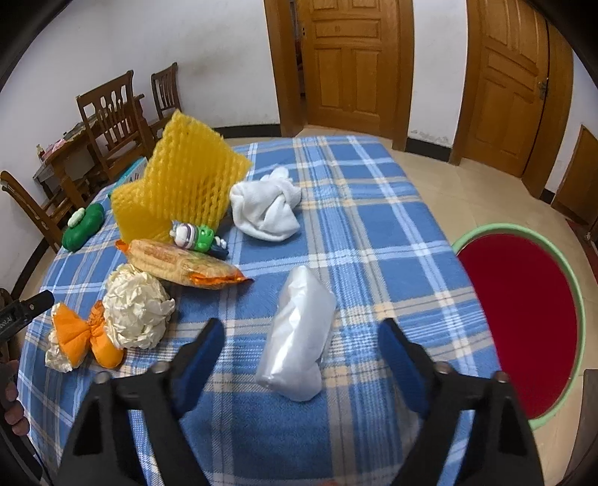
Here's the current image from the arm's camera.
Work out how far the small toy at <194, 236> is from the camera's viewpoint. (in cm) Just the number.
15.7
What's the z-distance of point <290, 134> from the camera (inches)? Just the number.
66.4
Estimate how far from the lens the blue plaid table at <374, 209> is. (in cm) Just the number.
20.4
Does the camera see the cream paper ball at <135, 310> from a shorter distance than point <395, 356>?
no
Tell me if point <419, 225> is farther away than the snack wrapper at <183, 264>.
yes
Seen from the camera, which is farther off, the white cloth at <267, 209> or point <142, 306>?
white cloth at <267, 209>
